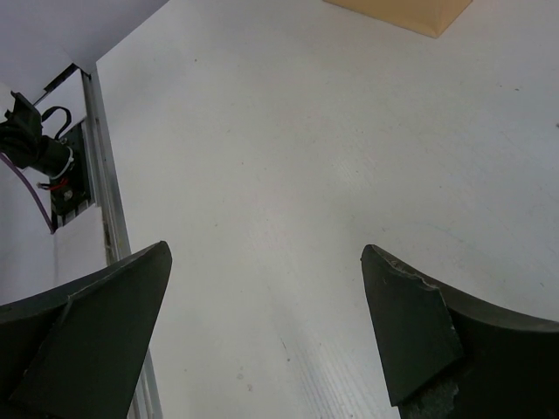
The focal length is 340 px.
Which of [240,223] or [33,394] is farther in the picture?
[240,223]

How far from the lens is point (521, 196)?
0.971 feet

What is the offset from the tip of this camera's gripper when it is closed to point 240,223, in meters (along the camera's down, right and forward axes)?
(-0.005, -0.041, 0.266)

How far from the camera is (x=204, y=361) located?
36.2 cm

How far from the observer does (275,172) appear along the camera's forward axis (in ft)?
1.391

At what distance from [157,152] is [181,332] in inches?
11.45

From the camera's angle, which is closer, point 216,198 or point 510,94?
point 510,94

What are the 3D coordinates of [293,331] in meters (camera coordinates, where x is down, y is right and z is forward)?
(0.114, 0.013, 0.335)

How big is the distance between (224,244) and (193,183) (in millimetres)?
115

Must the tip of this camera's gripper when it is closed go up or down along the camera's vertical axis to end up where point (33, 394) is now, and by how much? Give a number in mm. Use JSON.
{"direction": "down", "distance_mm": 20}

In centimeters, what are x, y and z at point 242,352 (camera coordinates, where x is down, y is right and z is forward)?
(14.1, -3.8, 34.9)

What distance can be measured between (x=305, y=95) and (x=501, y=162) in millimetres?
248

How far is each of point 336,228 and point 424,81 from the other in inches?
7.74

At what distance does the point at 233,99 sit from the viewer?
0.514 meters

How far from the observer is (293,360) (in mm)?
324

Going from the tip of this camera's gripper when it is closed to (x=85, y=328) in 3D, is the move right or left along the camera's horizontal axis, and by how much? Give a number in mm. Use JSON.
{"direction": "left", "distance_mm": 43}

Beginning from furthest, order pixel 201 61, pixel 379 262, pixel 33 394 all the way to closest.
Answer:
1. pixel 201 61
2. pixel 379 262
3. pixel 33 394

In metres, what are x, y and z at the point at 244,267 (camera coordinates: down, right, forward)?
(0.060, -0.040, 0.389)

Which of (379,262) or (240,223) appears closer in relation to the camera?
(379,262)

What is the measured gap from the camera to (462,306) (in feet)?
0.264

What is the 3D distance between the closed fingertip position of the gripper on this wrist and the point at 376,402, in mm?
210

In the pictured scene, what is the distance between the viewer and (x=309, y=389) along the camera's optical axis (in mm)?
308

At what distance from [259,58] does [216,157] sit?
0.177 meters

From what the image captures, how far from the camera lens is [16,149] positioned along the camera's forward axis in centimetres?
53.1

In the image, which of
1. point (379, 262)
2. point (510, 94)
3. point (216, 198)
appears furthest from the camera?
point (216, 198)

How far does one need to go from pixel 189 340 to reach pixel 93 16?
29.02 inches

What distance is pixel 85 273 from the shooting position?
499 mm
